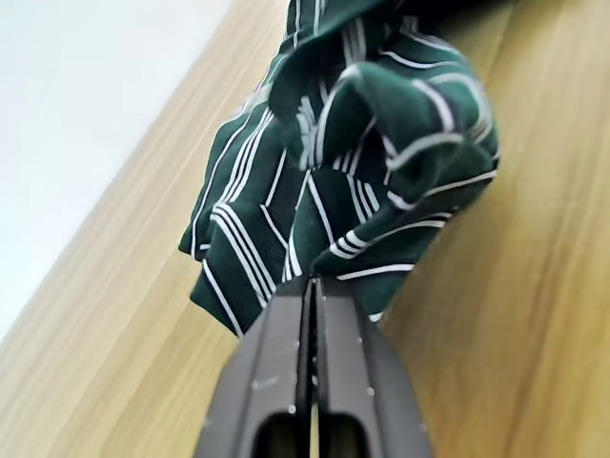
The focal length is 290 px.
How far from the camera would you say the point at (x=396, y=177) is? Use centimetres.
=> 7.7 centimetres
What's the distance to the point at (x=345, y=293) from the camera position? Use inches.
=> 3.2 inches
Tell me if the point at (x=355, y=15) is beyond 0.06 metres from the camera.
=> yes
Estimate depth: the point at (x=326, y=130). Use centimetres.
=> 9.4 centimetres
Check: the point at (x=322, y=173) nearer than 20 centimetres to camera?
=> yes
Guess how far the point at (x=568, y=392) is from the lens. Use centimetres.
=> 7.7 centimetres
